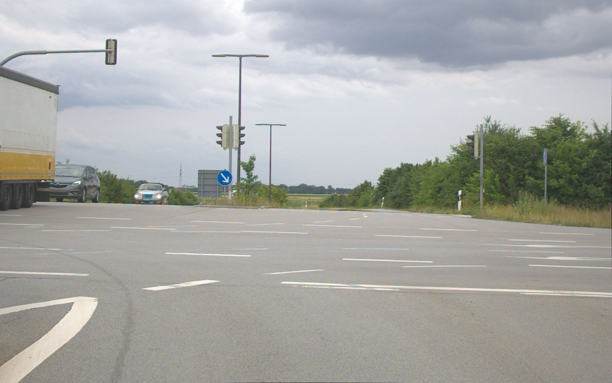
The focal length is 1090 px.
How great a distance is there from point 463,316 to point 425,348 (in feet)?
7.17

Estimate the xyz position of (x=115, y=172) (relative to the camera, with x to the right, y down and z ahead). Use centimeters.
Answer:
(-1375, -109, 7984)

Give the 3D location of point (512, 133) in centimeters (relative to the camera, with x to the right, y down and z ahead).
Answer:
(1146, -295, 5999)

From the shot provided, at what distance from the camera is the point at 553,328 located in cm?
1095

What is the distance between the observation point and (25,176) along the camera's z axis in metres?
32.4

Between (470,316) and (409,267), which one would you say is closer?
(470,316)

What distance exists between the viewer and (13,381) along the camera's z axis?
7.61 m

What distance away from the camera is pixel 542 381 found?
26.8 feet

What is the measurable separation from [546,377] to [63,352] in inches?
150

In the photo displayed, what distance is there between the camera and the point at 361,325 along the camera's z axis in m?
10.8

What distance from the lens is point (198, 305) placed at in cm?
1175

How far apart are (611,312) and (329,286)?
3.60 m

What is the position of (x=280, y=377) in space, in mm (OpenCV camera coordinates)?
(-172, 1382, 8003)

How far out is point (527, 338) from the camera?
10.3 metres

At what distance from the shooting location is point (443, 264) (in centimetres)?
1767

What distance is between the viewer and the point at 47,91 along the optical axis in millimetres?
34371

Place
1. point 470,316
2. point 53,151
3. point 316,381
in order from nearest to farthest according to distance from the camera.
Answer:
point 316,381
point 470,316
point 53,151

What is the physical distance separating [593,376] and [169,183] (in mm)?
59669

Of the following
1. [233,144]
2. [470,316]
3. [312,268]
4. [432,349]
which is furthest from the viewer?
[233,144]

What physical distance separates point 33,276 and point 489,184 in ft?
121

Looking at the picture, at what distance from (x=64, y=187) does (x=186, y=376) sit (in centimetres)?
3765

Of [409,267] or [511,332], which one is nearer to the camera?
[511,332]
